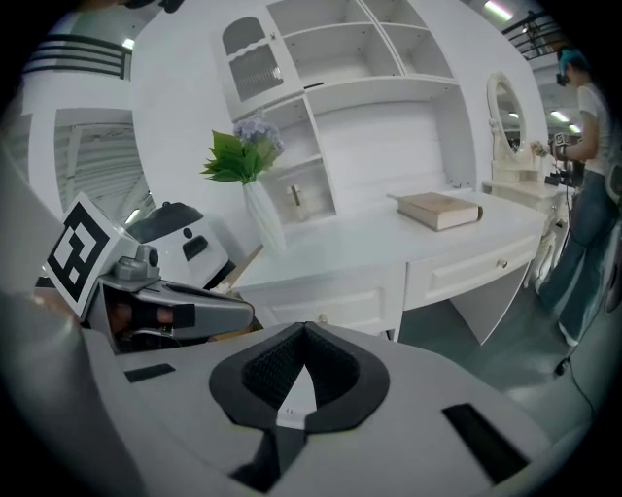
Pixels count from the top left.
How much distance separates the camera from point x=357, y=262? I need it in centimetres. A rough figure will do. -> Roughly 28 cm.
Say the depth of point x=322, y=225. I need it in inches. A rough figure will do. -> The depth is 21 in.
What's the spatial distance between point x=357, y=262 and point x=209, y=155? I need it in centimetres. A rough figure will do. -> It comes to 102 cm.
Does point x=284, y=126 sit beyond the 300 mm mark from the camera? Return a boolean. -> true
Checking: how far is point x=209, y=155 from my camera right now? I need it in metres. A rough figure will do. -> Roughly 0.71 m.
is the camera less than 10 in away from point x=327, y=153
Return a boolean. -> false
